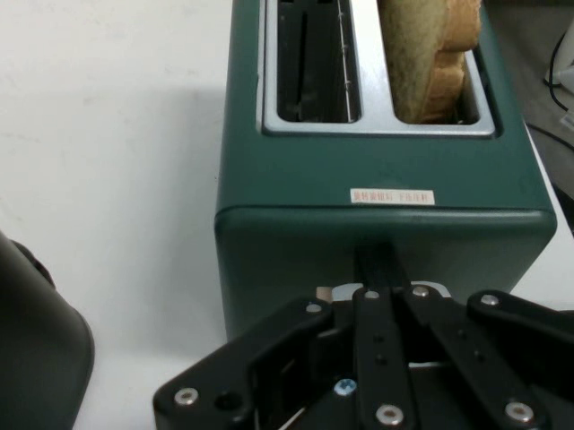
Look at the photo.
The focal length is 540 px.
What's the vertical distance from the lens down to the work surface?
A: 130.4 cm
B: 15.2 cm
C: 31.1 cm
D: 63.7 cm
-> C: 31.1 cm
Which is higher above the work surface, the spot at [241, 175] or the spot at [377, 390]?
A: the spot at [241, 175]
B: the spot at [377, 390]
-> B: the spot at [377, 390]
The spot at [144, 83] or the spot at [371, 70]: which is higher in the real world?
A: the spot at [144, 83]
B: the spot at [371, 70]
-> B: the spot at [371, 70]
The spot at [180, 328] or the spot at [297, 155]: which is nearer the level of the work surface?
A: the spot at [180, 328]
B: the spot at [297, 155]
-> A: the spot at [180, 328]
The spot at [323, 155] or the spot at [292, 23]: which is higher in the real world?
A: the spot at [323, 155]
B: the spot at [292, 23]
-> A: the spot at [323, 155]
